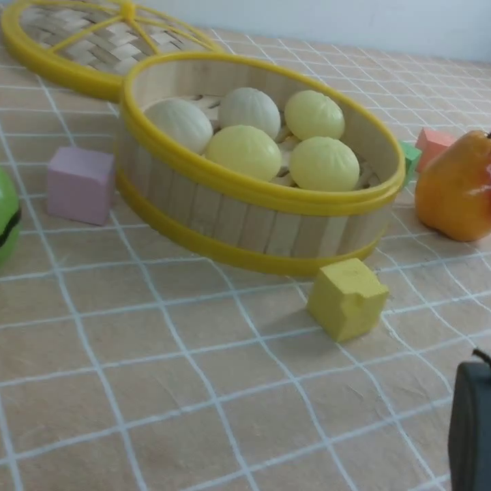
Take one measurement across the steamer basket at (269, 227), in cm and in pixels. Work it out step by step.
Physical size ≈ 19.7 cm
Edge pixels: (123, 121), (390, 210)
Size in the image = sqrt((390 - 123)^2 + (210 - 121)^2) = 281 px
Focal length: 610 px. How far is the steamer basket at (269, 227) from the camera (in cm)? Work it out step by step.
Depth = focal length * physical size / size in the image = 610 * 19.7 / 281 = 42.8 cm
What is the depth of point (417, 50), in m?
1.045
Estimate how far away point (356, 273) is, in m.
0.397
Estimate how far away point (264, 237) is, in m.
0.411
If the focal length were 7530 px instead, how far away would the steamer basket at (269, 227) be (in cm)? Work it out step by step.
Depth = focal length * physical size / size in the image = 7530 * 19.7 / 281 = 527.9 cm
